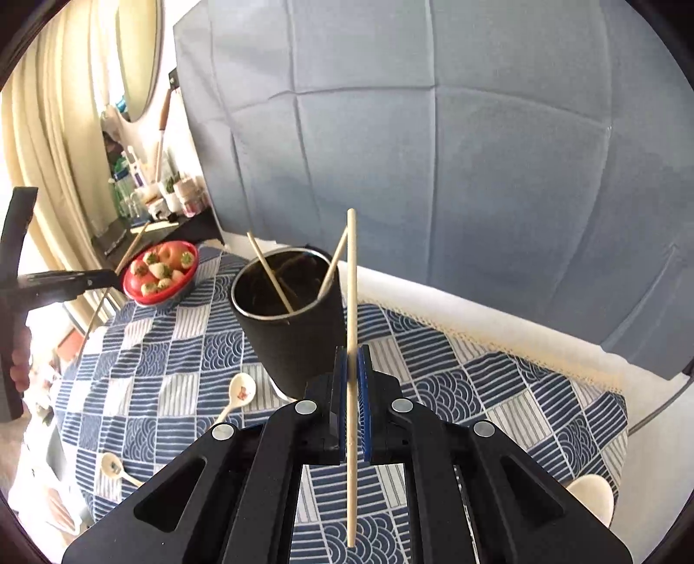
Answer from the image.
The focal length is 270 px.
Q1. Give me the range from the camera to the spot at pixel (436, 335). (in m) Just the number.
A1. 0.368

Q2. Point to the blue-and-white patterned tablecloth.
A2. (456, 390)

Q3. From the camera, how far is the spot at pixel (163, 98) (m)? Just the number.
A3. 0.427

